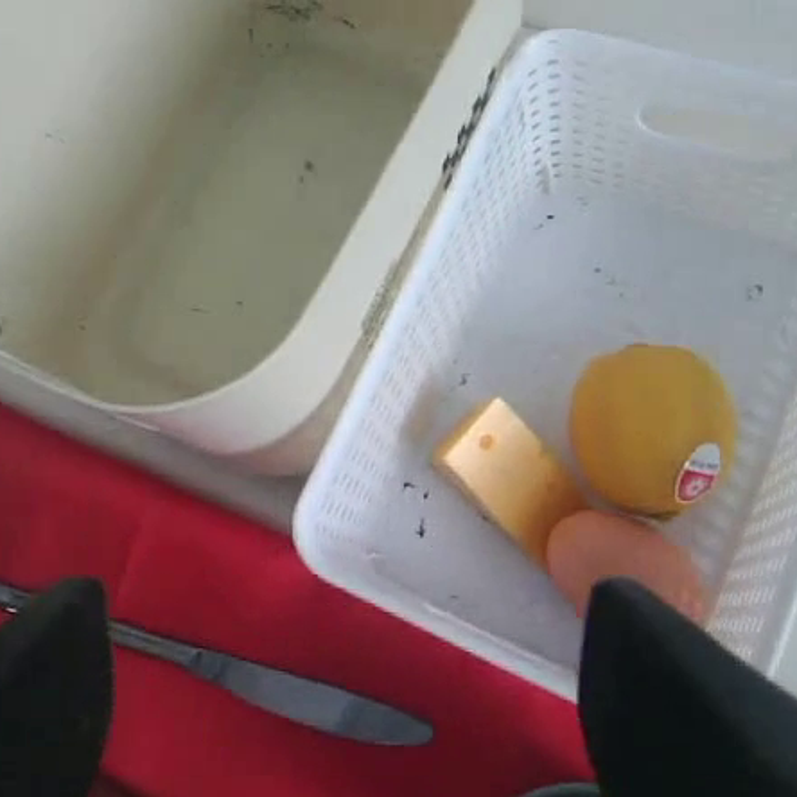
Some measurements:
1. Filling the blank in 'the yellow cheese wedge is to the ___ of the yellow fruit at (652, 411)', which word makes it true, right or left?
left
2. A tight bounding box around the yellow fruit at (652, 411) must grow to also include the yellow cheese wedge. Which side edge has to be pushed outward, the right or left one?
left
3. Suppose the egg at (595, 546) and a cup placed at the exact middle of the image trade positions. Which way does the egg at (595, 546) travel, right or left?
left
